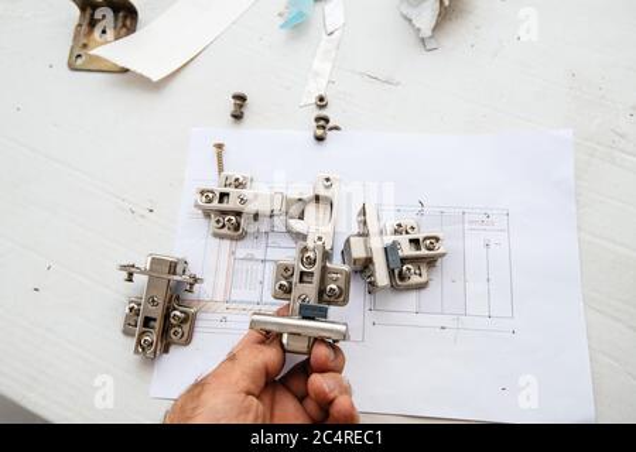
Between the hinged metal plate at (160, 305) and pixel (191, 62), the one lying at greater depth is pixel (191, 62).
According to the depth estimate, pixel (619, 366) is 15.2 in from the camera.
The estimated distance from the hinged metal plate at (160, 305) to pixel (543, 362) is 10.3 in.
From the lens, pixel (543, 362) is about 15.3 in away.
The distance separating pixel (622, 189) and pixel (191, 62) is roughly 13.6 in.
